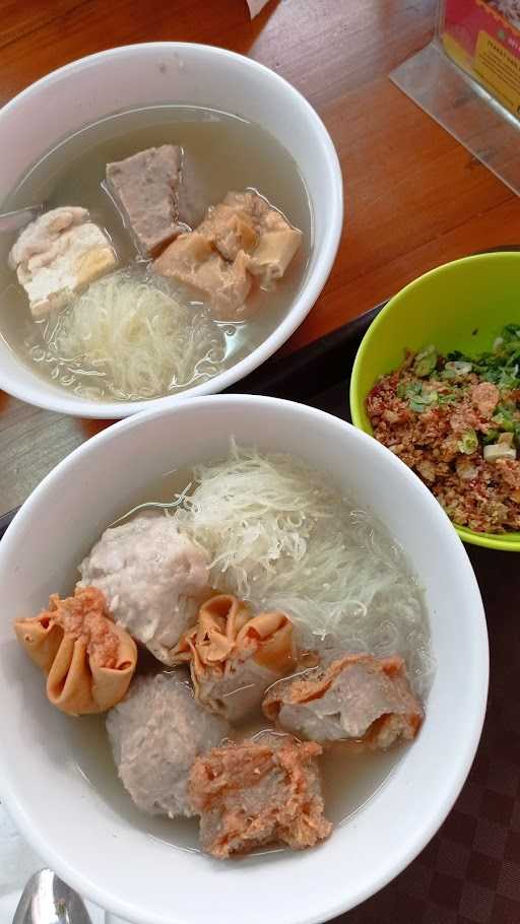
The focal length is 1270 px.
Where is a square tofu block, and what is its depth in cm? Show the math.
Location: (60, 257)
Endpoints: (27, 294), (91, 221)
Size in the image = √((91 - 27)² + (294 - 221)²) = 97 px
True size ≈ 3.7 cm
Distance from the camera = focal length · true size / size in the image = 1270 · 3.7 / 97 = 48.4 cm
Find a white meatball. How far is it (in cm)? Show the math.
Location: (149, 580)
Endpoints: (123, 524), (170, 663)
Size in the image = √((170 - 123)² + (663 - 524)²) = 147 px
True size ≈ 4.7 cm
Distance from the camera = focal length · true size / size in the image = 1270 · 4.7 / 147 = 40.6 cm
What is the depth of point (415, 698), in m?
0.403
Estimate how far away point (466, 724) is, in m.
0.373
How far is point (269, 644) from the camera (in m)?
0.406
